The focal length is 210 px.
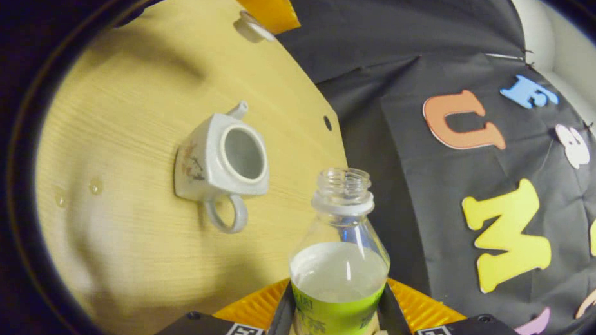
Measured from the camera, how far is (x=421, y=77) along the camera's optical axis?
762mm

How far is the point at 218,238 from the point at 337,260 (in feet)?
0.45

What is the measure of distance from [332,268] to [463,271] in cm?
59.3

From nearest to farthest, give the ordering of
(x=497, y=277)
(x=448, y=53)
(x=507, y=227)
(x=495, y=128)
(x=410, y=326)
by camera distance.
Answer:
1. (x=410, y=326)
2. (x=497, y=277)
3. (x=507, y=227)
4. (x=495, y=128)
5. (x=448, y=53)

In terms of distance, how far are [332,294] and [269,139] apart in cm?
29.3

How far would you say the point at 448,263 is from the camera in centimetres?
40.4

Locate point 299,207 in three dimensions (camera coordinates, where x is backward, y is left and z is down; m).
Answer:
(-0.343, -0.002, 0.076)

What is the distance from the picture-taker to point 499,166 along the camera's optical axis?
44.0cm

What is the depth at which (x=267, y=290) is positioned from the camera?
10.6 cm

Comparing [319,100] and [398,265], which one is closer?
[398,265]

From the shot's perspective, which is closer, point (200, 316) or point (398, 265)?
point (200, 316)

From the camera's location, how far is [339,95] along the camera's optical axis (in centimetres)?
92.0

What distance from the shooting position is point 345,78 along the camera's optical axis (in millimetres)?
939

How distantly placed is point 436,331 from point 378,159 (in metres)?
0.68

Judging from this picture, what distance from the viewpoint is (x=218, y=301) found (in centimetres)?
13.6

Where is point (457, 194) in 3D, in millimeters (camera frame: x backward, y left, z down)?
(-483, -482, 81)

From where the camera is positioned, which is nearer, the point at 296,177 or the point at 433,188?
the point at 296,177

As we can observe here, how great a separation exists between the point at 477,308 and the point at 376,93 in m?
1.03

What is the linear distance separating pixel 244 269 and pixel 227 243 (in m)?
0.04

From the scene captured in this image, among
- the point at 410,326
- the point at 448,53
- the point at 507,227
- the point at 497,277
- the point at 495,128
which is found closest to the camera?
the point at 410,326

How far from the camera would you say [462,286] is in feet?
1.13

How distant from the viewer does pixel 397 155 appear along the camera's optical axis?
63.9 centimetres

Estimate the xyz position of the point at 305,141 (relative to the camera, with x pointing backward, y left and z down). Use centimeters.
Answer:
(-47.6, -1.5, -6.9)
